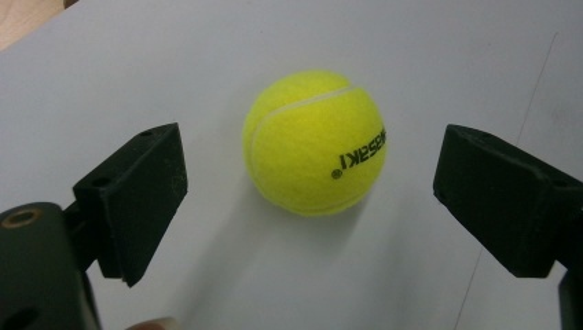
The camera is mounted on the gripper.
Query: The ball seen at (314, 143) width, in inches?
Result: 2.4 in
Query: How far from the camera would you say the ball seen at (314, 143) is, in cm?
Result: 11.1 cm
